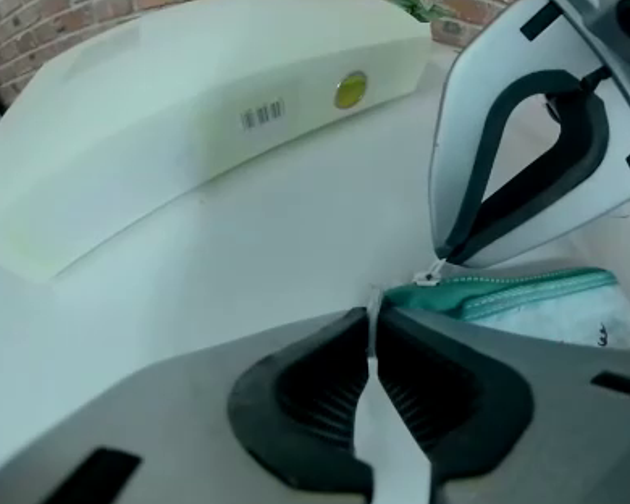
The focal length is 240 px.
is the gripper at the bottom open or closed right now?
nearly closed
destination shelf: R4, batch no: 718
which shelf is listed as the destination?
shelf R4
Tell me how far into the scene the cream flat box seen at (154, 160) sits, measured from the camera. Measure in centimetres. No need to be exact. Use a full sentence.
The cream flat box seen at (154, 160) sits 11 centimetres from the camera.
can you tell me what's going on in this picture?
a gripper with black fingertips is next to a green and white zippered pouch on a white surface, with a pale box behind it and another gripper on the right.
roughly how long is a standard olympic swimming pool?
it's 50 metres long.
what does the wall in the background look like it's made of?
it looks like it's made of brick.
